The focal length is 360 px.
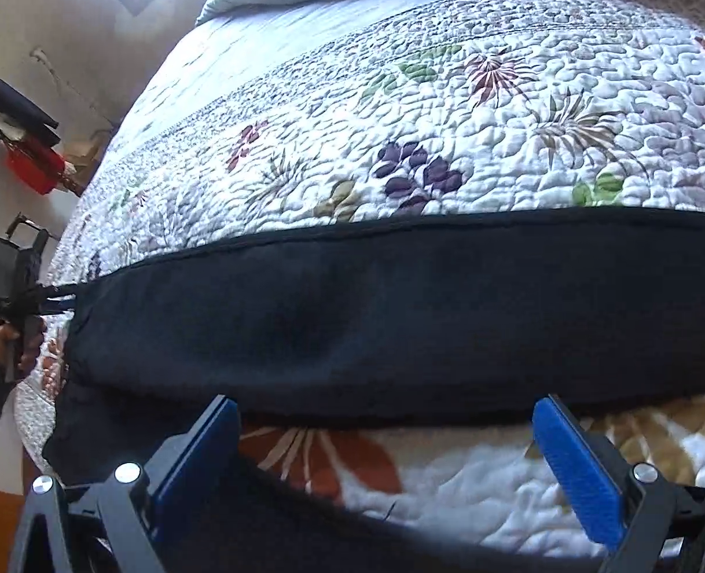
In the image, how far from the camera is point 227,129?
49.2cm

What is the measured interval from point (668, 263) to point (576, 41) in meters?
0.260

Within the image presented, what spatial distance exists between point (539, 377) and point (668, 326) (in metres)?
0.082

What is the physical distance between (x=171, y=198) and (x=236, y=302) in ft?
0.943

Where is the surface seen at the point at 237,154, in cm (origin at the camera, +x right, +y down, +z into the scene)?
(-15.4, -17.2, 42.9)

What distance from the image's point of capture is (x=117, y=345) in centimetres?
35.6

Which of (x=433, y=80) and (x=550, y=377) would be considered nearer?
(x=550, y=377)

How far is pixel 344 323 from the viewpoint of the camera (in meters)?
0.230

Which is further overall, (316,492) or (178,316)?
(178,316)

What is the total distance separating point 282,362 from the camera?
0.238 m

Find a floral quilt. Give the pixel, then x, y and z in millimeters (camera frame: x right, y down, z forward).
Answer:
[560, 111], at (159, -141, 221)

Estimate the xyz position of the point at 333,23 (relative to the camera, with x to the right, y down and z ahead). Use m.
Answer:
(-0.051, -0.499, 0.541)

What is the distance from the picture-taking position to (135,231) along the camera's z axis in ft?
1.623

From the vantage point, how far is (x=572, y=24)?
25.3 centimetres

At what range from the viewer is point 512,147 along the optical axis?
228 millimetres

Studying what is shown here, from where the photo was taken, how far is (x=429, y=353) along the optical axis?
7.62 inches

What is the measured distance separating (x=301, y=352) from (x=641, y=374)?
20.6 centimetres

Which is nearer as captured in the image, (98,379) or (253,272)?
(253,272)
